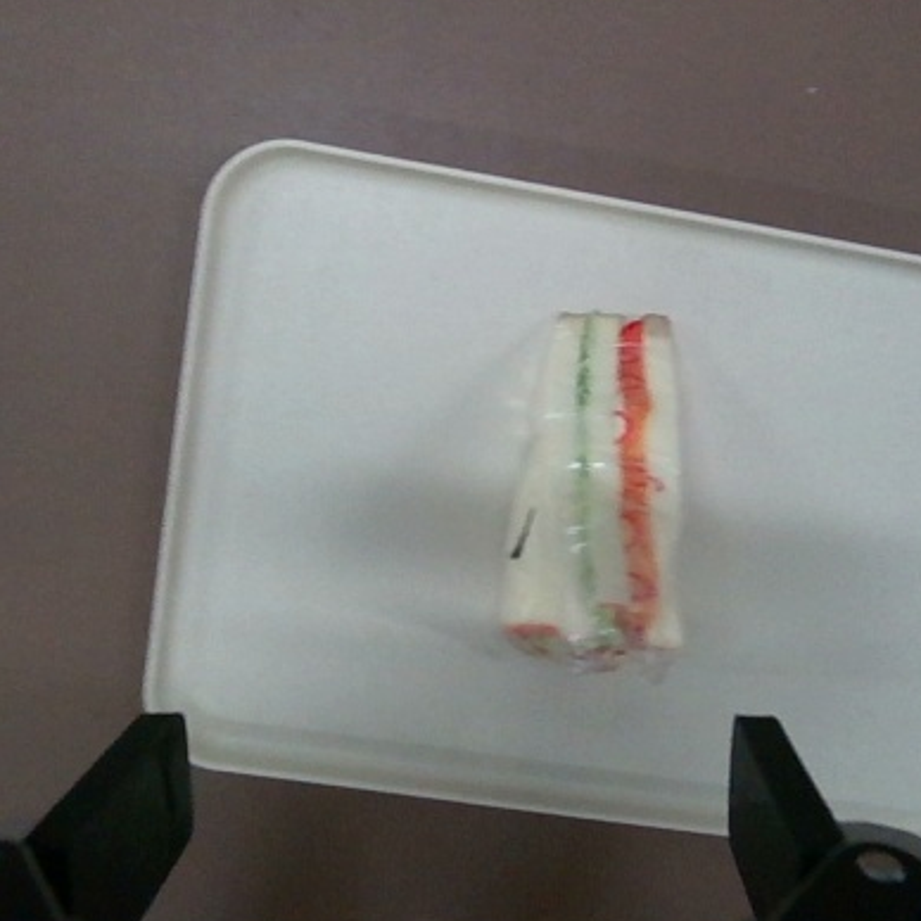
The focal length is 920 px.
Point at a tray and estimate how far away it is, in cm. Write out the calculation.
Location: (340, 276)
Opposite edges: (561, 813), (662, 209)
Span in pixels = sqrt((662 - 561)^2 + (813 - 209)^2) = 612 px
Real span ≈ 26.8 cm
Depth = focal length * real span / span in pixels = 920 * 26.8 / 612 = 40.3 cm
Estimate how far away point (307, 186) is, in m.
0.37
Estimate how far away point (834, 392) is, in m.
0.39
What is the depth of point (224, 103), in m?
0.37
